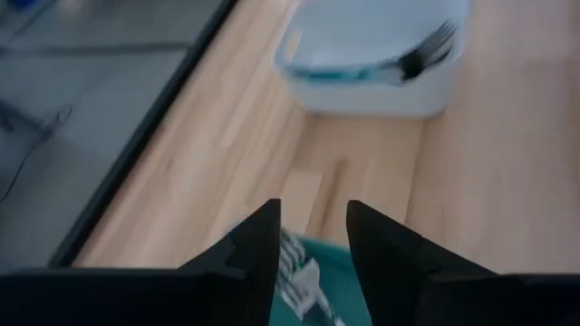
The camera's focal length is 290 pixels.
Is the horizontal gap from the fork at pixel (426, 57) to the left edge bigger than half the image width?
yes

With the gripper at the image centre, which of its sides is less likely to bump the fork at pixel (426, 57), right or left?
left

